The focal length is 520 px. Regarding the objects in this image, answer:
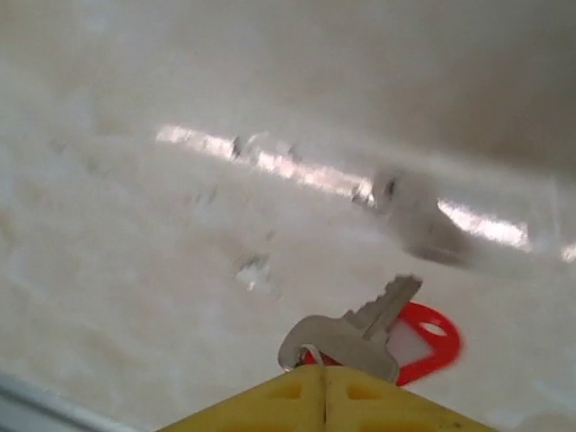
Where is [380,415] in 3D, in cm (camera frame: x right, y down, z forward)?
(1.3, 2.8, 7.2)

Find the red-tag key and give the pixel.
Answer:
(356,330)

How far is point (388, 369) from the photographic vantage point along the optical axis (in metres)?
0.11

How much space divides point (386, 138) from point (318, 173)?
0.074ft

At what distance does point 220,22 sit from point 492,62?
0.234 ft

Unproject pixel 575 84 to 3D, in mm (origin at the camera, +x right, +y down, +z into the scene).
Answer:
(67, -31, 114)

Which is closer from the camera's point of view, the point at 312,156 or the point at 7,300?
the point at 312,156

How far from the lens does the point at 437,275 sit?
148mm

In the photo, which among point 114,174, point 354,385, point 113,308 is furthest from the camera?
point 113,308

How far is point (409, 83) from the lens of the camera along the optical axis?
0.13 m

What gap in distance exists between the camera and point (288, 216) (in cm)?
15.7

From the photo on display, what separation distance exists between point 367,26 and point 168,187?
8.1cm

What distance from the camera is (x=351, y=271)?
0.16m

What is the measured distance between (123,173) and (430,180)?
0.10 m

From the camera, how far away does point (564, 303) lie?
138 millimetres

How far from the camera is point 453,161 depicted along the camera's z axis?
5.20 inches

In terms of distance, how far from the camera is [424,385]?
16.7cm

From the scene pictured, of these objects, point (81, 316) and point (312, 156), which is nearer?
point (312, 156)
